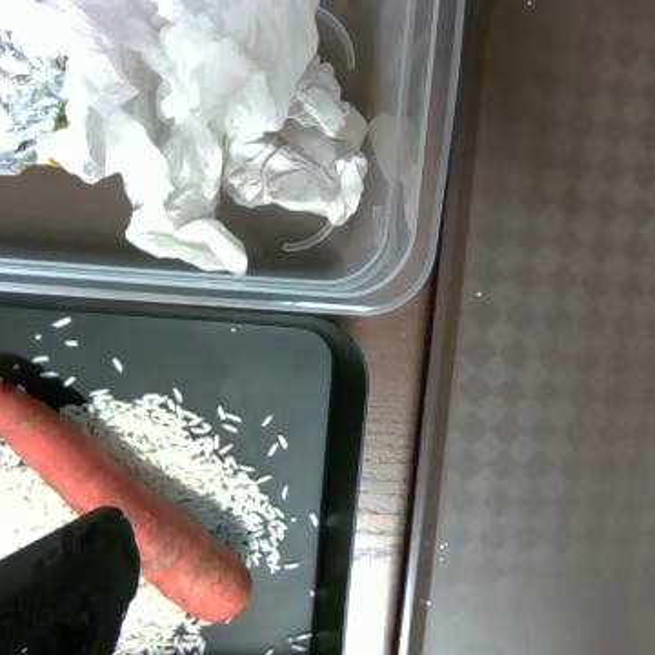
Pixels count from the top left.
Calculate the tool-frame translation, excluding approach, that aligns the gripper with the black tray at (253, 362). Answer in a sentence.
To line the gripper up with the black tray at (253, 362) in its own frame, it should move 6.5 centimeters to the left and 4.9 centimeters down.
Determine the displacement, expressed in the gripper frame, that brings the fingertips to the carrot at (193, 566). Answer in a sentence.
The TCP reaches the carrot after a tool-frame translation of 8.2 centimeters to the left, 10.9 centimeters down and 9.1 centimeters forward.
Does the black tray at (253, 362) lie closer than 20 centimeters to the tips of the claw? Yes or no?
Yes
